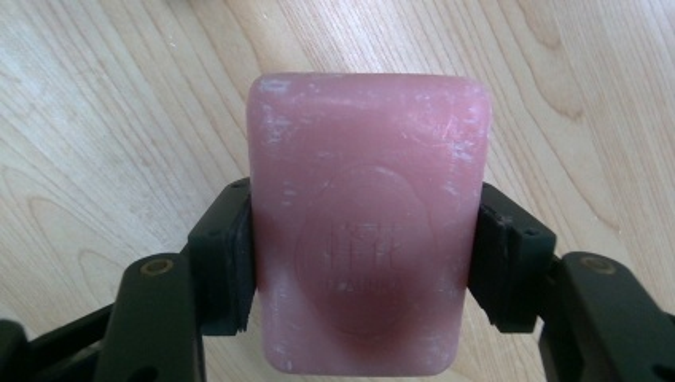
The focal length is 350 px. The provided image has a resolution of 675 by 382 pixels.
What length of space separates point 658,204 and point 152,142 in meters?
0.23

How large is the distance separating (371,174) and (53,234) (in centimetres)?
15.3

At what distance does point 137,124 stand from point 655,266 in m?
0.24

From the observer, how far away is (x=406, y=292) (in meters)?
0.08

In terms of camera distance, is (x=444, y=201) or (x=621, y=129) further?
(x=621, y=129)

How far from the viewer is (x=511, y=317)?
2.89 inches

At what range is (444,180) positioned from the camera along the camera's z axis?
0.07 m

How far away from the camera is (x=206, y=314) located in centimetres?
7.1

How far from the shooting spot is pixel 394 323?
0.263ft

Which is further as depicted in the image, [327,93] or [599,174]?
[599,174]

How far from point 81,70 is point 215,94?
51mm

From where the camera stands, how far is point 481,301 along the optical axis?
0.08 m

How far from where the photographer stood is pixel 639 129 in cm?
14.9

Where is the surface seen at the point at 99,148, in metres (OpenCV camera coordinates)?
(-0.097, -0.017, 0.140)

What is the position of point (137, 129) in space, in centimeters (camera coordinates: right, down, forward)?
(-8.0, -2.4, 13.8)

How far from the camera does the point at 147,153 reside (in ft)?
0.46

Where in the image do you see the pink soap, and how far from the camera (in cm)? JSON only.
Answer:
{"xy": [366, 222], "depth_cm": 7.3}

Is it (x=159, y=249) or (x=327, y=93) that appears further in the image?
(x=159, y=249)
